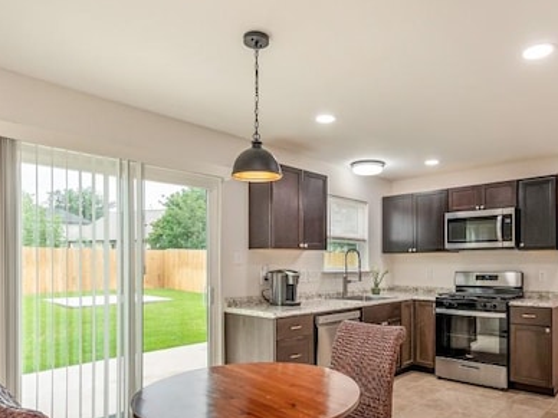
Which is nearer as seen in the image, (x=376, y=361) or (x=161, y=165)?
(x=376, y=361)

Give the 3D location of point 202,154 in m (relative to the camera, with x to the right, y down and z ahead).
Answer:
(-0.65, -0.45, 3.90)

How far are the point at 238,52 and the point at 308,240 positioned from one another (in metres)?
2.26

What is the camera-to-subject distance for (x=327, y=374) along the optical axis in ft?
6.74

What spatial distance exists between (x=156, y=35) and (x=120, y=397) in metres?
2.45

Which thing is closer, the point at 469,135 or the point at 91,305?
the point at 91,305

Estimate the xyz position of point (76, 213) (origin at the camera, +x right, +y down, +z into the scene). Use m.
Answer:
(-1.35, 0.05, 3.07)

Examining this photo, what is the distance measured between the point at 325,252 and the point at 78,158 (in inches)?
112

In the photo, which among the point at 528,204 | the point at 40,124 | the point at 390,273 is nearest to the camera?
the point at 40,124

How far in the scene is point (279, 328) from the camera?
3.42 m

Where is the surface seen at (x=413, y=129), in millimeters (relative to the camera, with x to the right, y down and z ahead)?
(1211, -692, 3839)

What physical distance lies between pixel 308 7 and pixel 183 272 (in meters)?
2.33

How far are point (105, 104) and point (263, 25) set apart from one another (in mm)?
1594

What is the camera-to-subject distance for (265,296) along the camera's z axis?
4234 millimetres

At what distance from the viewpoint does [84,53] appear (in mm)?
2685

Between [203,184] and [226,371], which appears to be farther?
[203,184]

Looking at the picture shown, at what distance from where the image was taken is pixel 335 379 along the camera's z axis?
6.39 feet

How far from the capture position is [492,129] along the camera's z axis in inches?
148

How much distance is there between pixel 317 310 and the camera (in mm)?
3736

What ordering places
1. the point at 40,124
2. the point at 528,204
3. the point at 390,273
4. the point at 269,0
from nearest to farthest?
1. the point at 269,0
2. the point at 40,124
3. the point at 528,204
4. the point at 390,273

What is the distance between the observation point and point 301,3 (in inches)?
83.0

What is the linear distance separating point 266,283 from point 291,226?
63 cm

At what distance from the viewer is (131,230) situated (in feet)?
10.8
